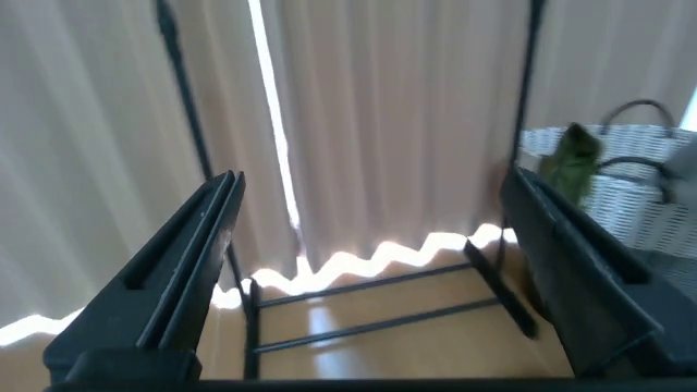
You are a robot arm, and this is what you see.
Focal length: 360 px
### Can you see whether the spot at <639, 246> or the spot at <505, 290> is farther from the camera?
the spot at <505, 290>

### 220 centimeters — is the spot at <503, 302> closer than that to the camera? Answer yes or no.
yes

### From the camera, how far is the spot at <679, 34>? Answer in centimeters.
104.6 centimeters

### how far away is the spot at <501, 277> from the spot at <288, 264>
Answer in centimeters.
66.9 centimeters

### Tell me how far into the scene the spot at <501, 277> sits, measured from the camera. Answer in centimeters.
109.6 centimeters

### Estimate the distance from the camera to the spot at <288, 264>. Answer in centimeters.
115.0 centimeters

